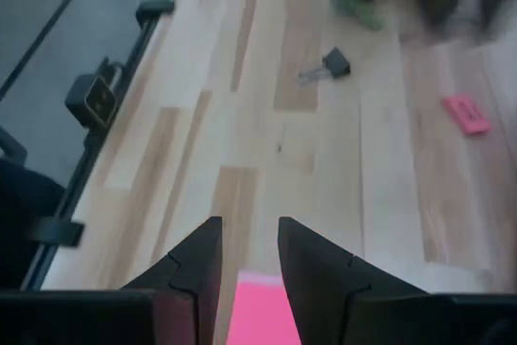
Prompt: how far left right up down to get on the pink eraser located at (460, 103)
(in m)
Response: 0.219 to the right, then 0.015 up

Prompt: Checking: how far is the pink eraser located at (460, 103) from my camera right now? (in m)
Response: 0.297

